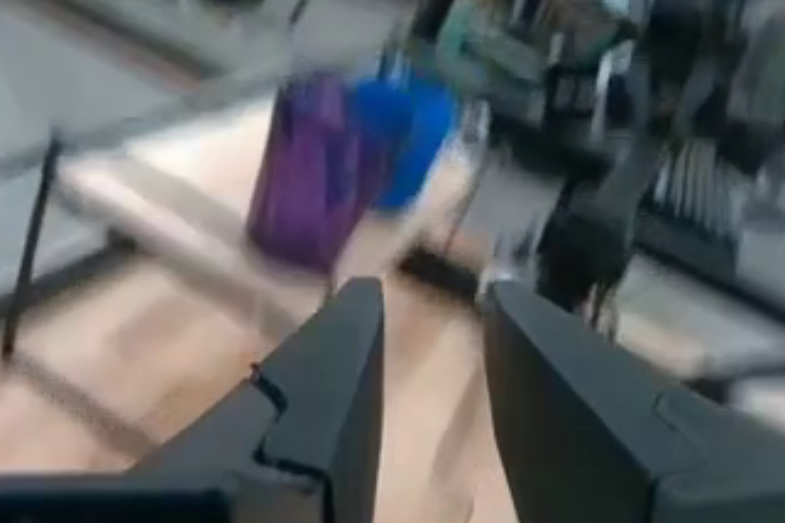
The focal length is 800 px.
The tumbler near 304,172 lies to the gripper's left.
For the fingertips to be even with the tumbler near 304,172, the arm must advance 0.365 m.
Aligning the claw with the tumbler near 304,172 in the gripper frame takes 0.048 m to the left and 0.110 m down.
